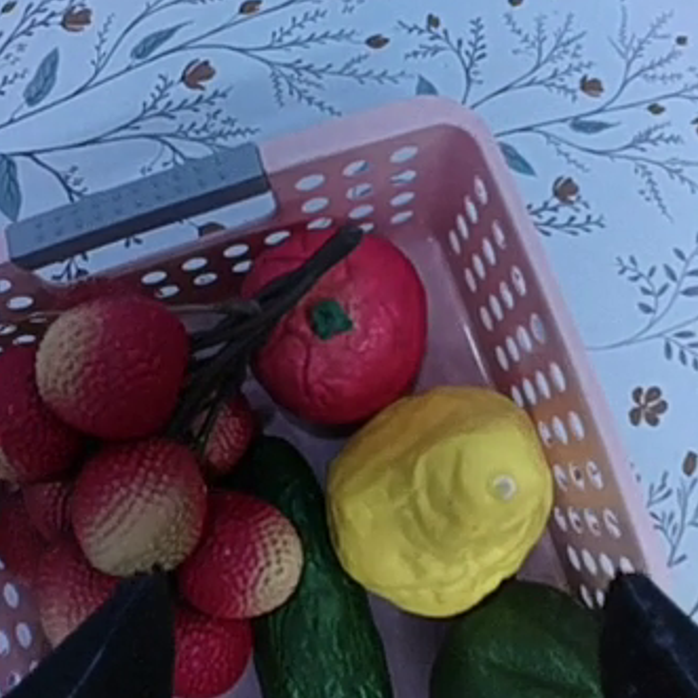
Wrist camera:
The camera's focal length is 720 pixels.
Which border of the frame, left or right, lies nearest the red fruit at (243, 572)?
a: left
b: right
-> a
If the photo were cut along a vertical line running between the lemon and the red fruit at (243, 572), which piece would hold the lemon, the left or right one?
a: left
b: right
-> b
